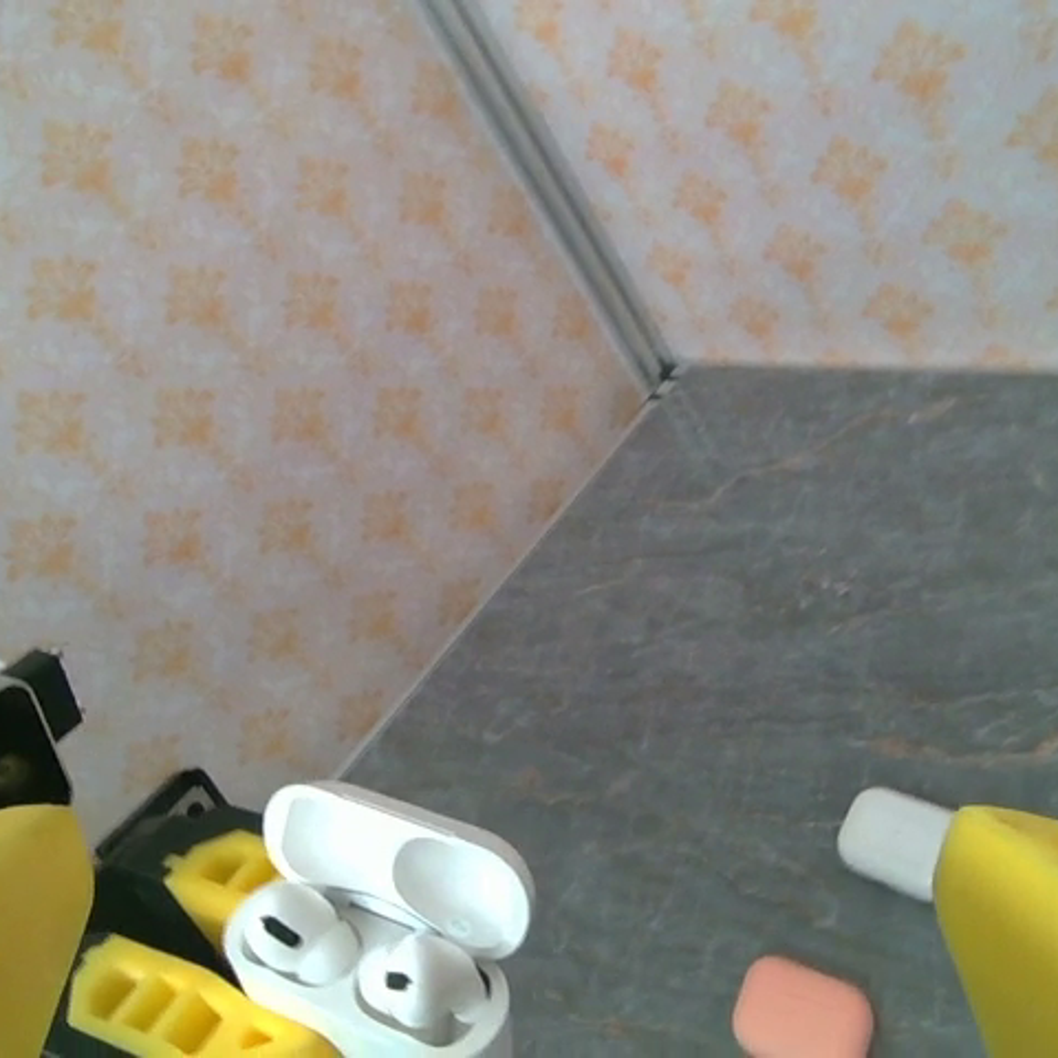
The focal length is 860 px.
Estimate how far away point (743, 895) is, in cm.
45.6
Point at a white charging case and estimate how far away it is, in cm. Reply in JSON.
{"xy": [400, 869], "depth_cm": 16.7}
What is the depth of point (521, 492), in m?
0.881
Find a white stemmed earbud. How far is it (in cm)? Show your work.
Pixel: (424, 981)
Opposite edges: (372, 950), (478, 1017)
Apparent size = sqrt((478 - 372)**2 + (1017 - 950)**2) = 125 px
True size ~ 2.3 cm
Distance from the camera = focal length * true size / apparent size = 860 * 2.3 / 125 = 15.8 cm
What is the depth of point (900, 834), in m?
0.413
